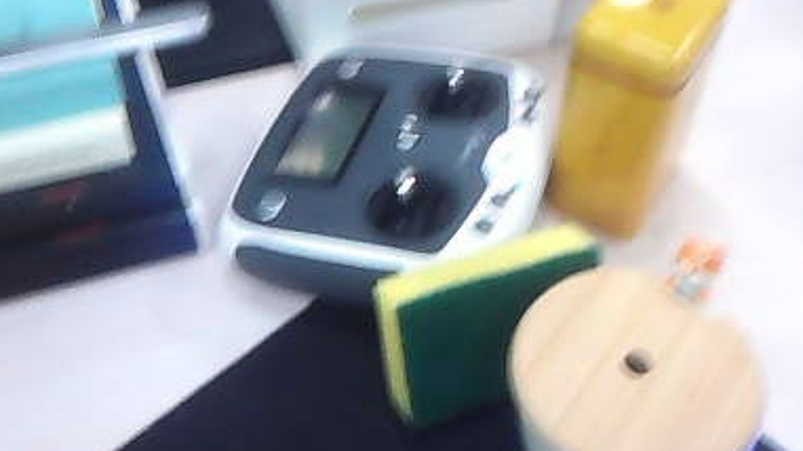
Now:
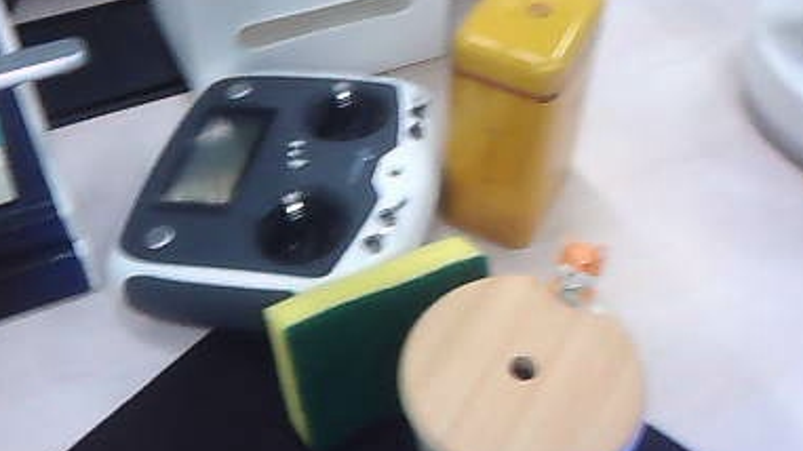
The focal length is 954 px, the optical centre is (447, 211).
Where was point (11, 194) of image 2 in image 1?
[130, 155]
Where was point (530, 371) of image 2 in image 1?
[645, 367]
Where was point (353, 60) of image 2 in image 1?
[464, 42]
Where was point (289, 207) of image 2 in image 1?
[401, 185]
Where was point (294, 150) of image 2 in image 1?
[404, 129]
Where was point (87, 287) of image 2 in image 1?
[197, 249]
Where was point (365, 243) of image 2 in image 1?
[475, 225]
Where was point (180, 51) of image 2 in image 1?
[290, 23]
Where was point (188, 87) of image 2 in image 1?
[295, 57]
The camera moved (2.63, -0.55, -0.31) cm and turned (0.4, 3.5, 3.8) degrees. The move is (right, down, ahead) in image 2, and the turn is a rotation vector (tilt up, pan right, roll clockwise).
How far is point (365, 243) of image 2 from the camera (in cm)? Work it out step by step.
Same point in image 1: (475, 225)
Lens distortion: small
Corrected for the turn = (475, 225) rotated by (-0.4, -3.5, -3.8) degrees = (418, 232)
Disparity in x = 418 − 365 = 53 px
Pixels from centre = 418 − 447 = -29 px
Depth = (focal length × move right − pixels from centre × move ahead) ÷ disparity = (954 × 2.63 − (-29) × (-0.31)) ÷ 53 = (2509.02 − 8.99) ÷ 53 = 2500.03 ÷ 53 = 47.2 cm
